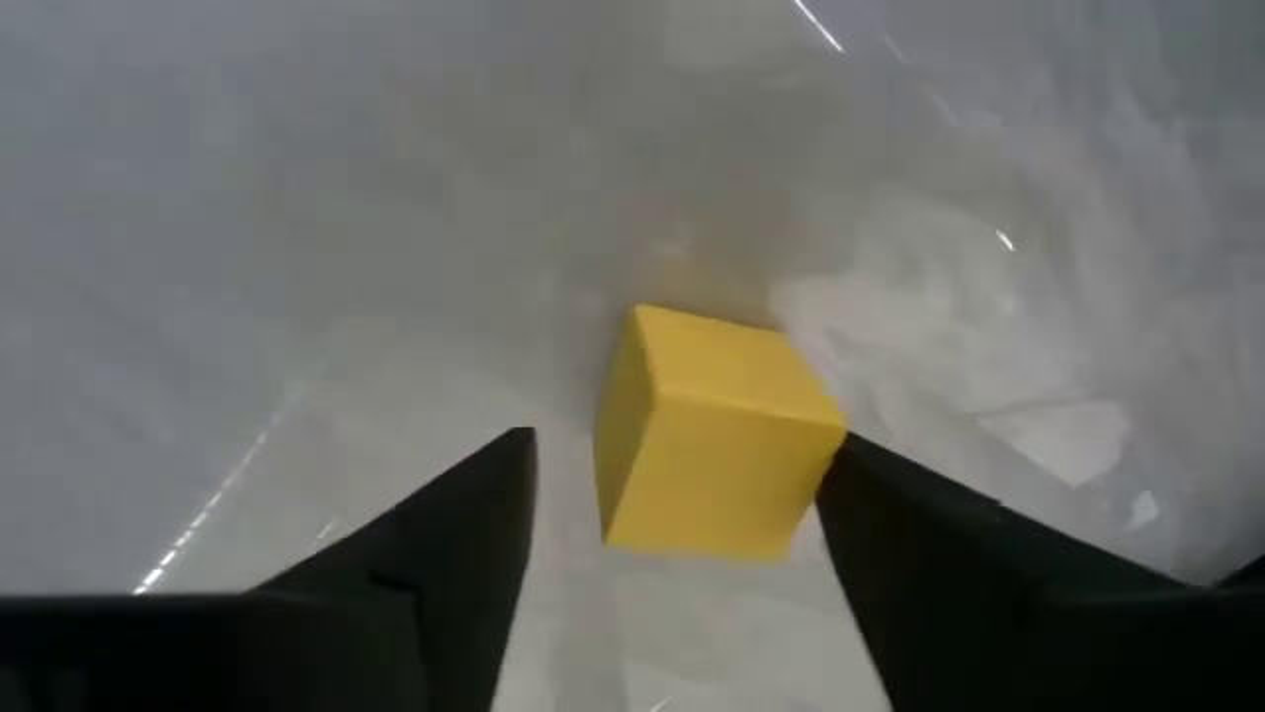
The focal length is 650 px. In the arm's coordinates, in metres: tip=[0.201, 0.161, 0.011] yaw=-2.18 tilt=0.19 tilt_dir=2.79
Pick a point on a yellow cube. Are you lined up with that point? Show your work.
Yellow cube: pixel (716, 430)
Going straight down, the gripper lands at: (690, 461)
Gap right in the image ≈ 0.001 m
Gap up in the image ≈ 0.018 m
Image right, in the arm's axes = (cos(yaw), sin(yaw)) = (cos(-2.18), sin(-2.18)) = (-0.572, -0.820)
Image up, in the arm's axes = (-sin(yaw), cos(yaw)) = (0.820, -0.572)
Move = gap right · image right + gap up · image up = 0.001 · (-0.572, -0.820) + 0.018 · (0.820, -0.572) = (0.014, -0.011) m
Target = tip + move = (0.201, 0.161) + (0.014, -0.011) = (0.215, 0.150) m
Length of the move = √(0.014² + (-0.011)²) = 0.018 m
Lined up (within 0.02 m)? 0.018 < 0.02, so yes
